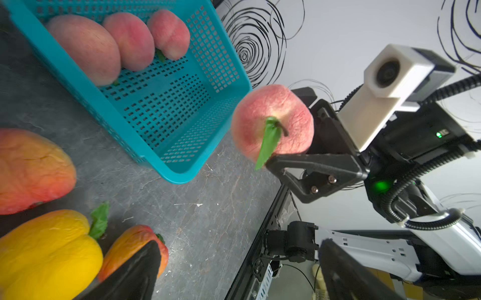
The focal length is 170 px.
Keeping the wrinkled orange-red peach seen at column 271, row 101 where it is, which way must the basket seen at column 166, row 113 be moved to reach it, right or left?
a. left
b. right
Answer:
b
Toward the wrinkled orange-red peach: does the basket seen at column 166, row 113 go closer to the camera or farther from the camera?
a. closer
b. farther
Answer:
a
